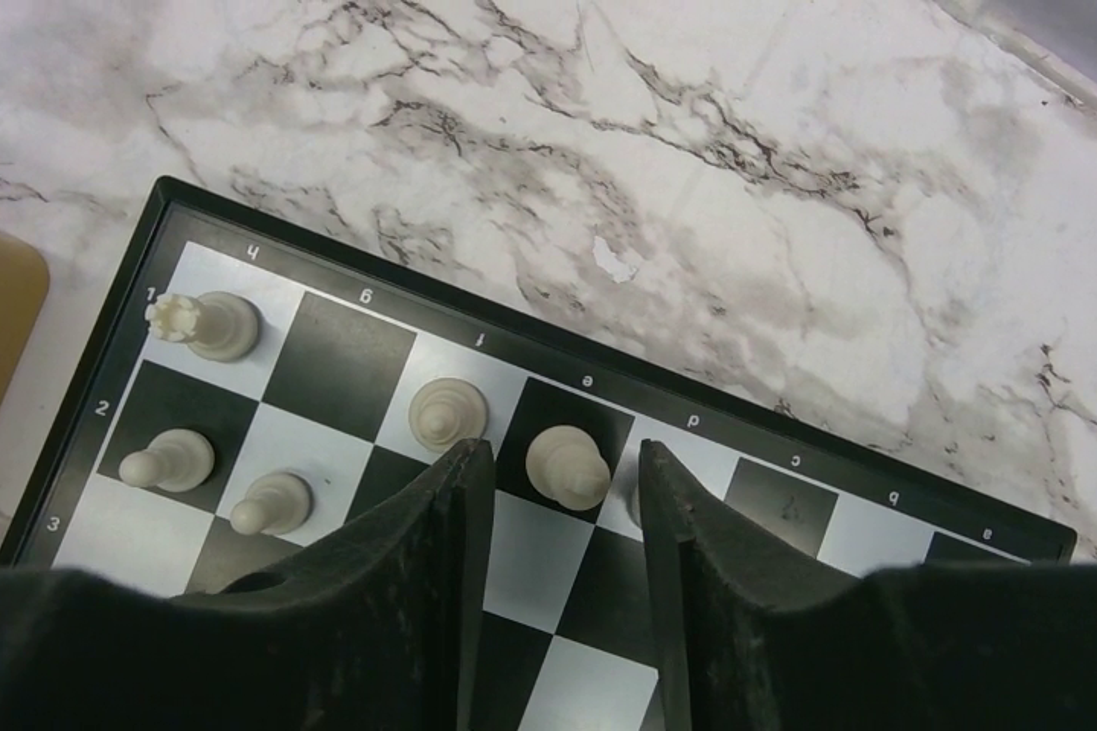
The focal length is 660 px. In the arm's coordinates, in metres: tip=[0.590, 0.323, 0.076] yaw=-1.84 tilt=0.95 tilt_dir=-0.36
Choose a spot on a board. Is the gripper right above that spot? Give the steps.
Board: at (370, 331)
Where the gripper would land: (555, 448)
Offset right in the image: about -0.049 m
Offset up in the image: about 0.031 m
Image right, in the arm's axes = (cos(yaw), sin(yaw)) = (cos(-1.84), sin(-1.84)) = (-0.266, -0.964)
Image up, in the arm's axes = (-sin(yaw), cos(yaw)) = (0.964, -0.266)
Move = offset right * image right + offset up * image up = -0.049 * (-0.266, -0.964) + 0.031 * (0.964, -0.266) = (0.043, 0.039) m
Target = tip + move = (0.590, 0.323) + (0.043, 0.039) = (0.633, 0.362) m
Distance to move = sqrt(0.043^2 + 0.039^2) = 0.058 m
Lined up (within 0.02 m)? 0.058 >= 0.02, so no
